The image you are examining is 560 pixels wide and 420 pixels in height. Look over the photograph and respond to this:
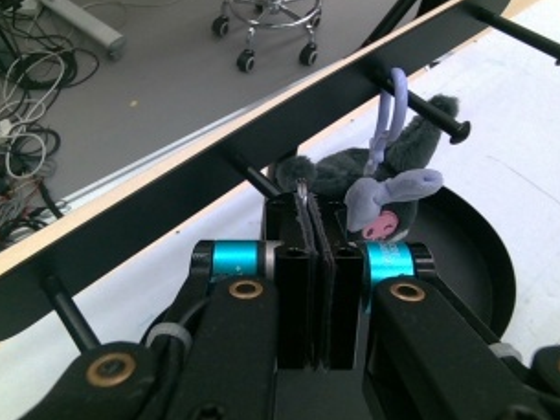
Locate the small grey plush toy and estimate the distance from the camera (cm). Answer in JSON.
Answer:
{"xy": [390, 184], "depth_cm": 18.0}

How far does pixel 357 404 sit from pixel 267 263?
8.53 inches

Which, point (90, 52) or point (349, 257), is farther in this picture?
point (90, 52)

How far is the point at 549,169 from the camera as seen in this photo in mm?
371

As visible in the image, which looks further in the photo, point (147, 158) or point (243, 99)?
point (243, 99)

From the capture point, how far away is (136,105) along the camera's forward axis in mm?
1269

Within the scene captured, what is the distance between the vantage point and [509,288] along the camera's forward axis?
0.284 m

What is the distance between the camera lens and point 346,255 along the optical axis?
8.3 cm

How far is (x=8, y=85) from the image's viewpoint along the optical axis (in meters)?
1.253

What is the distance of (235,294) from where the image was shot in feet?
0.236

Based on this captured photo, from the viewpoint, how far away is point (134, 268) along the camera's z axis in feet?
0.995

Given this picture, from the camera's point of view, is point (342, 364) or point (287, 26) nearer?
point (342, 364)

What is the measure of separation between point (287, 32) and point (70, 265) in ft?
5.034

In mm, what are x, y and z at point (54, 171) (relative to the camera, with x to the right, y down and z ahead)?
(-656, -112, 1126)

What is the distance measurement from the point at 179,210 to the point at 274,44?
1450 mm

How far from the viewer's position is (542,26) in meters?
0.483

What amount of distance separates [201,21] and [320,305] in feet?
5.335

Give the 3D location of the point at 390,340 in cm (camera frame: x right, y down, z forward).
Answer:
(1.9, 2.2, 6.8)
